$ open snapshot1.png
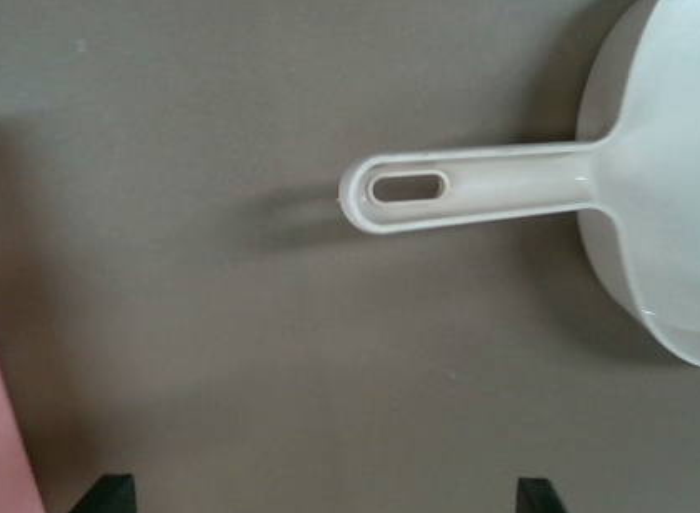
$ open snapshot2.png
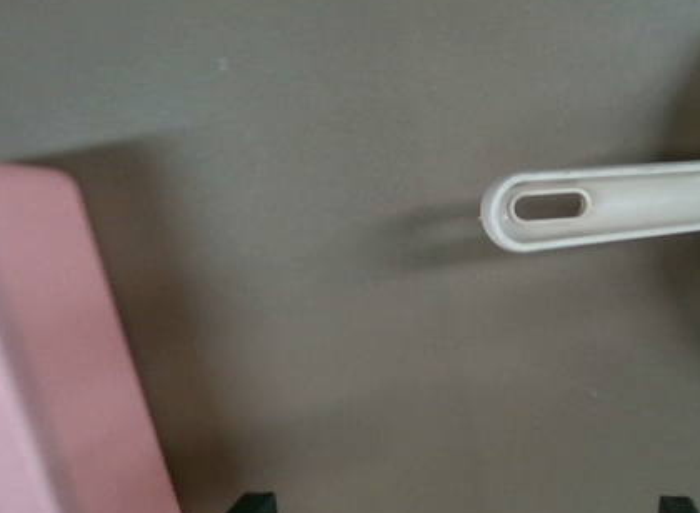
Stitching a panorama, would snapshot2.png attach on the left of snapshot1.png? yes
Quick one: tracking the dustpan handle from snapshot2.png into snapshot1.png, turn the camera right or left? left
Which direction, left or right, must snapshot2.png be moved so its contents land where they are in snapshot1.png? left
